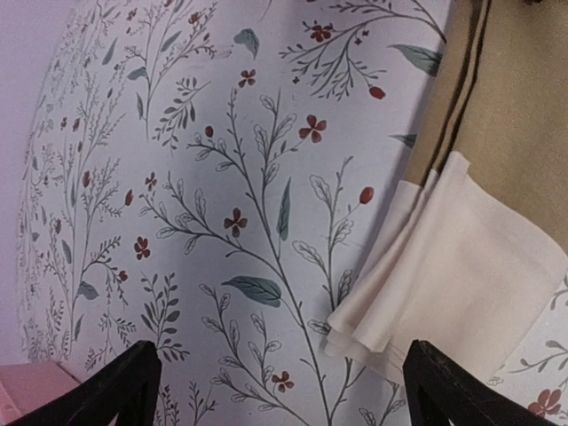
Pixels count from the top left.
1. Between point [362, 337] and point [84, 203], which is at greater depth?
Point [84, 203].
2. Judge whether point [244, 211] lies more than 9 centimetres away from the camera. Write 1 for yes and 0 for no.
1
3. Depth reading at point [102, 76] (centimetres)?
24.3 centimetres.
4. In this picture, how far from the camera is point [265, 173] (centimetres)?
15.3 centimetres.
